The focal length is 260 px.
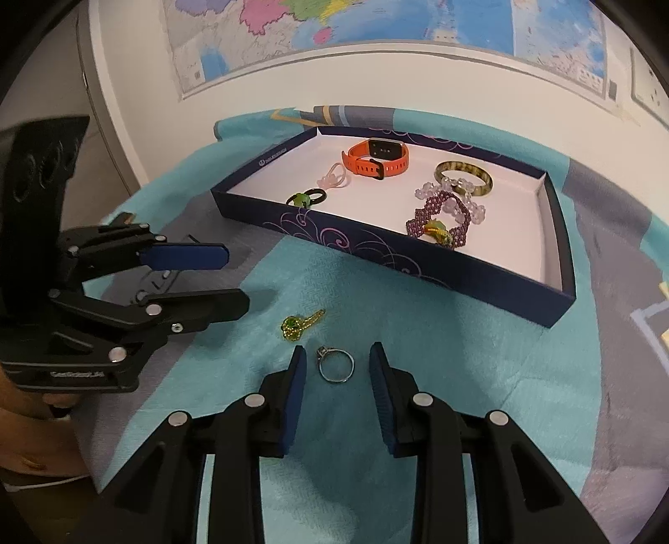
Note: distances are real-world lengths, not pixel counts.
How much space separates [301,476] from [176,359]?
106 millimetres

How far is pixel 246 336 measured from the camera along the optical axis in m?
0.14

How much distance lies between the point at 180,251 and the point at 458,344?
17.2cm

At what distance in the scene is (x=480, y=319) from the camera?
0.429 ft

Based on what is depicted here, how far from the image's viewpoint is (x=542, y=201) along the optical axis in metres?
0.18

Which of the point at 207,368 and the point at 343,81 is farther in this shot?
the point at 343,81

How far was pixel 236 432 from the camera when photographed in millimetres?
60

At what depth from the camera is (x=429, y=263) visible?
0.14 metres

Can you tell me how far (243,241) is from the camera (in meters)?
0.20

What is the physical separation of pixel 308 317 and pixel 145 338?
89mm

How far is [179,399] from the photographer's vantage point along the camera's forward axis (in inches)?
4.72

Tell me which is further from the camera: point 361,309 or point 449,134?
point 449,134

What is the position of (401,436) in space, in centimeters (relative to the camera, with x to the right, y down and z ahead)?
(1.9, 4.3, 6.5)

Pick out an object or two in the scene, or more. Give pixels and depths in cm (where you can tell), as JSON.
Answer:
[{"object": "teal cloth", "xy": [348, 446], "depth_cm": 10.0}, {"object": "orange watch", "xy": [374, 161], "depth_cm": 22.2}, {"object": "dark blue tray", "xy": [417, 262], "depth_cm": 14.4}, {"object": "silver ring", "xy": [335, 367]}, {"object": "bangle", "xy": [463, 177]}]

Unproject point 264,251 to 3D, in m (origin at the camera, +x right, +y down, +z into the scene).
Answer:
(-0.056, -0.029, 0.191)

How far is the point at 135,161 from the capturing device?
35.60 inches

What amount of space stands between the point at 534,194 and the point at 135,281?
1.379 feet
